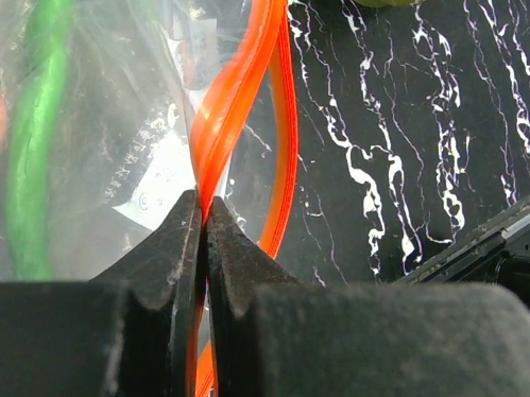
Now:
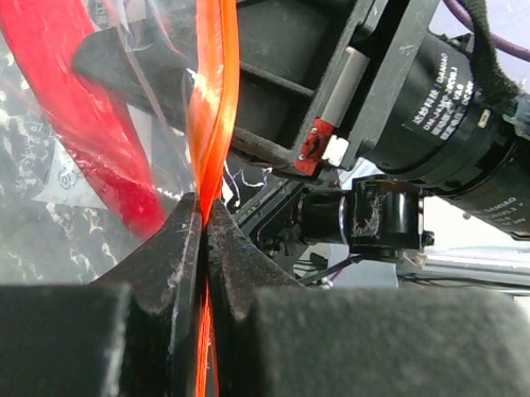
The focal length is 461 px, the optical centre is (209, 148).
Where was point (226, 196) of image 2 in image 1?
[407, 249]
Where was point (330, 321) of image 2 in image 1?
on the gripper
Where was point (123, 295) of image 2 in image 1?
on the gripper
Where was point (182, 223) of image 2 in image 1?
on the gripper
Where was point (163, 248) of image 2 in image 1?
on the gripper
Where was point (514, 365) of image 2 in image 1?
on the gripper
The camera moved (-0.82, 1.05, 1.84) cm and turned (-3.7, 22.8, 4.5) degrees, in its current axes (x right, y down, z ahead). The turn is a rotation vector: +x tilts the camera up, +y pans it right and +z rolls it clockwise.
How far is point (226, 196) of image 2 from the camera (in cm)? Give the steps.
In image 1: (407, 249)
Lens distortion: small
Without the rotation = (407, 249) rotated by (3.7, -22.8, -4.5) degrees = (217, 203)
Parallax in x = 217 - 226 = -9 px, too small to triangulate
Estimated depth ≈ 45.5 cm
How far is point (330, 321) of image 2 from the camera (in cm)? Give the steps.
In image 1: it moves with the camera, so can't triangulate
Estimated depth ≈ 3.3 cm
